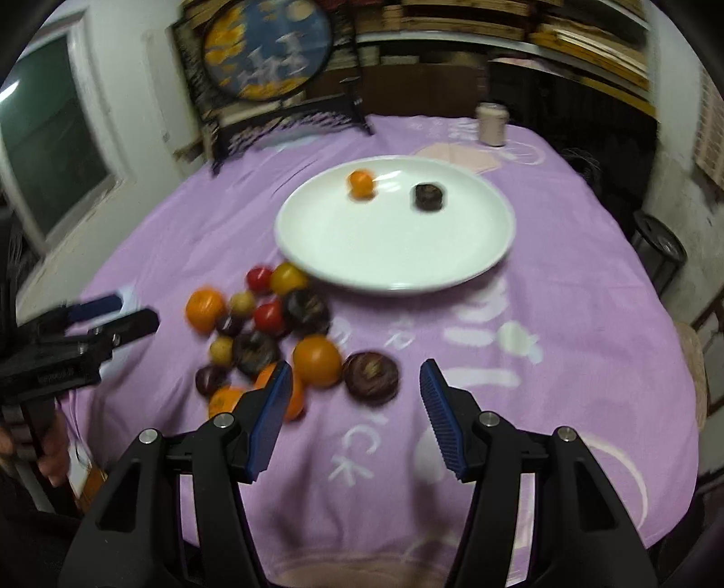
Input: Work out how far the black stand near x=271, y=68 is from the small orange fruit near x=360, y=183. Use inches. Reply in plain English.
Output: From the black stand near x=271, y=68 to the small orange fruit near x=360, y=183 it is 17.0 in.
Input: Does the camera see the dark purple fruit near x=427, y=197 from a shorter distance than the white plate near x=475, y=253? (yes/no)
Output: No.
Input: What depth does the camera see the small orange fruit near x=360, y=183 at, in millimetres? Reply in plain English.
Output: The small orange fruit near x=360, y=183 lies at roughly 322 mm from the camera.
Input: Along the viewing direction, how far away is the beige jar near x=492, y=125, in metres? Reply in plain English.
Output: The beige jar near x=492, y=125 sits 0.437 m from the camera.
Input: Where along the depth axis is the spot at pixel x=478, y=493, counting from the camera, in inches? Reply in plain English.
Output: The camera is separated from the spot at pixel x=478, y=493 by 1.9 in.
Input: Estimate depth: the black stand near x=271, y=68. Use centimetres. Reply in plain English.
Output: From the lens, the black stand near x=271, y=68 is about 44.2 cm away.
